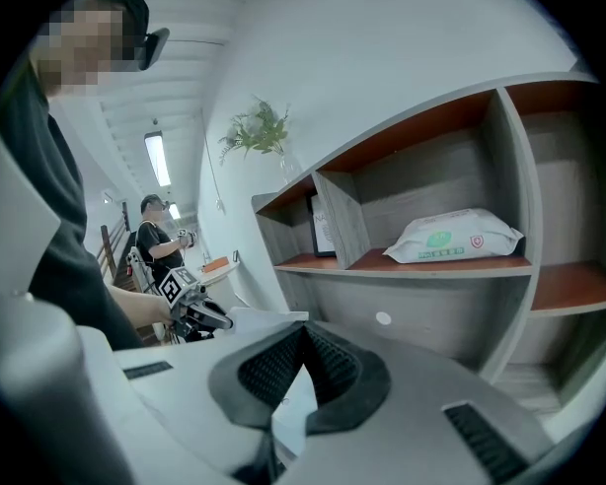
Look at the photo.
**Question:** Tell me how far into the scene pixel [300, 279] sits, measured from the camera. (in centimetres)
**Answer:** Approximately 60.6 centimetres.

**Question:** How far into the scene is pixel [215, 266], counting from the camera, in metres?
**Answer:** 1.321 metres, roughly.

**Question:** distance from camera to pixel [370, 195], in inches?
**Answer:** Its depth is about 13.1 inches.

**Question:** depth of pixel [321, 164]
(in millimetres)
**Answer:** Roughly 256 millimetres from the viewpoint.

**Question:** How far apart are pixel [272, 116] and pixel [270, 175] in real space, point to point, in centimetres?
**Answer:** I'd say 26.1 centimetres.

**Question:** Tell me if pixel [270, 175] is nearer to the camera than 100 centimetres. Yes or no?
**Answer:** yes

